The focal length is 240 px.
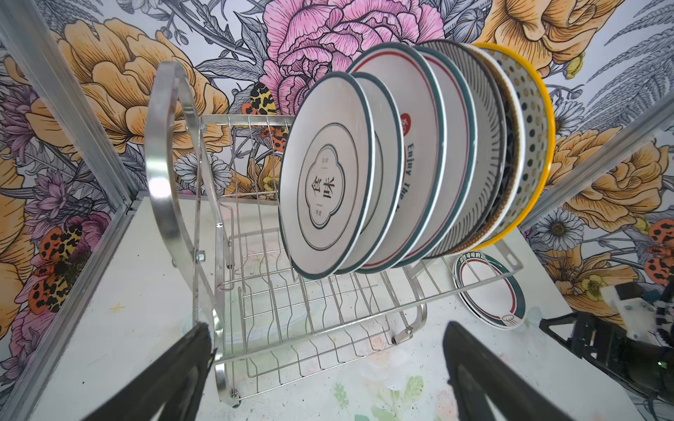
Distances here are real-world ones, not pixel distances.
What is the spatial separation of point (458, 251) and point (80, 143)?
66.0 centimetres

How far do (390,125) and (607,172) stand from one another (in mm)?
841

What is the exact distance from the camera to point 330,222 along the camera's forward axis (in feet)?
0.706

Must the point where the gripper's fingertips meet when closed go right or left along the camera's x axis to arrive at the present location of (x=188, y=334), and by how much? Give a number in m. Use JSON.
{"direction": "left", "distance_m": 0.048}

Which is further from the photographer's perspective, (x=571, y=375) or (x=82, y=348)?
(x=571, y=375)

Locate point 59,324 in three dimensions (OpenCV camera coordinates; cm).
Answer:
(-46.8, 19.9, 41.3)

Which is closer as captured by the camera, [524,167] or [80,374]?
[524,167]

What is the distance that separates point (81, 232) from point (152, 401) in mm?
627

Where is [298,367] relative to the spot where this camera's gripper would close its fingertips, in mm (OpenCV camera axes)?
(-54, 227, 335)

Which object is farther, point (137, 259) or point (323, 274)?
point (137, 259)

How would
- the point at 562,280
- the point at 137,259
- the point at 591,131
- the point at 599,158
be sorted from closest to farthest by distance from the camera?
1. the point at 137,259
2. the point at 591,131
3. the point at 599,158
4. the point at 562,280

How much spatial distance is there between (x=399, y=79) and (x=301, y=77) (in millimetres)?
302

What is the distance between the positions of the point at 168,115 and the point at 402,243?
0.180 meters

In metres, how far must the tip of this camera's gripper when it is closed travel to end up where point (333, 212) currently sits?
0.127

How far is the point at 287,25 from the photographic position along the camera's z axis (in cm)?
38.2

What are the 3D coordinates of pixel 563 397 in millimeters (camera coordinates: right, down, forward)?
(486, 375, 491)

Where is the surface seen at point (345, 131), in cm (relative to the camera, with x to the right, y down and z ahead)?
(1.4, -5.6, 19.8)

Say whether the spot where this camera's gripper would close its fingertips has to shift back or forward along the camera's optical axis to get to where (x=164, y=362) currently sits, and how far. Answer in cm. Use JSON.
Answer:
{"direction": "back", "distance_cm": 2.2}

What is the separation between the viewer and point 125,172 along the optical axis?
0.561 meters

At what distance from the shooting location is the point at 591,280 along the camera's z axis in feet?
2.137

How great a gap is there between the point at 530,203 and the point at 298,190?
217 mm

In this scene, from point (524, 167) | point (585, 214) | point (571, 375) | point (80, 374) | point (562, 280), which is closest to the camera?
point (524, 167)

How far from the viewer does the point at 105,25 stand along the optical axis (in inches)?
14.31

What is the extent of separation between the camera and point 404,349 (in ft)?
1.589

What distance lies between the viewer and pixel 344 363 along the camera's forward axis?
44.5cm

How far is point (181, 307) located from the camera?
1.479ft

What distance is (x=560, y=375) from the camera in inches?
20.34
